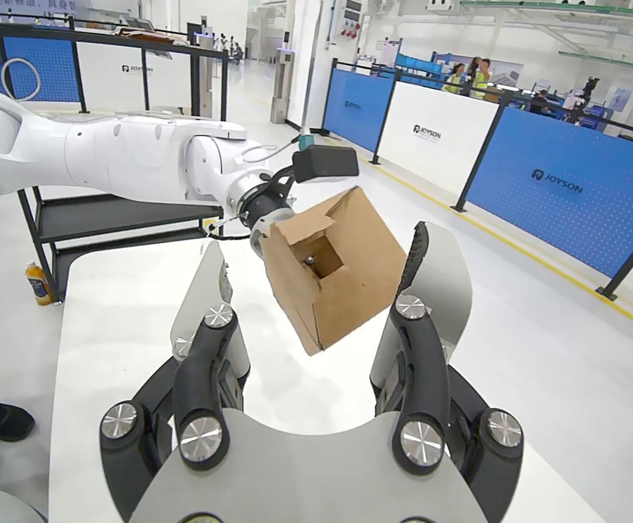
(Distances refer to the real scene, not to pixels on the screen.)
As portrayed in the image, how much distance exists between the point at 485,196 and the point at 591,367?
5.813 ft

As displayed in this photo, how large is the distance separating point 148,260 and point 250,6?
231.73 inches

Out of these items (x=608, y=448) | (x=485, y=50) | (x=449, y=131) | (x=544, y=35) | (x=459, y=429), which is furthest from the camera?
(x=485, y=50)

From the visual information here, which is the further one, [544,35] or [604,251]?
[544,35]

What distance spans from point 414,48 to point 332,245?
19.358 feet

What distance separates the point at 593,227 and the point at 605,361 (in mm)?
1109

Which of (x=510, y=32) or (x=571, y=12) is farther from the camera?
(x=510, y=32)

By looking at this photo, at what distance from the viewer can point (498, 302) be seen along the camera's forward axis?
73.64 inches

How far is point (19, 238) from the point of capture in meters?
1.605

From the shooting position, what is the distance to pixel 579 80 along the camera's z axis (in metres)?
3.176

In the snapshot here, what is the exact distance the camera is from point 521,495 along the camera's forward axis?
15.58 inches

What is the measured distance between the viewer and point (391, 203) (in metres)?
2.860

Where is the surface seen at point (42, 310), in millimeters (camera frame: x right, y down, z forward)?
(-1189, 215, 1271)

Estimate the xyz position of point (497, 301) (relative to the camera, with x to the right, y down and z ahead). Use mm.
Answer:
(1109, 267, 1879)

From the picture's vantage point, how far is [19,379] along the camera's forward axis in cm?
102.7

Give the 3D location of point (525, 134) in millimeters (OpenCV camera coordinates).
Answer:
(1768, -1075, 2427)

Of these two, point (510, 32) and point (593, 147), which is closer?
point (593, 147)

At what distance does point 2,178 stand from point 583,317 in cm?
264.6

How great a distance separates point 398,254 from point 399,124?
376.6 centimetres

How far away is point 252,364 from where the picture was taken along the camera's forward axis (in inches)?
19.46

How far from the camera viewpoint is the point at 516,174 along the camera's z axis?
2.562 meters

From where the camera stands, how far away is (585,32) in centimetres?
312.4

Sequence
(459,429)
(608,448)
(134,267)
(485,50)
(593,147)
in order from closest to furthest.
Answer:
(459,429) < (134,267) < (608,448) < (593,147) < (485,50)
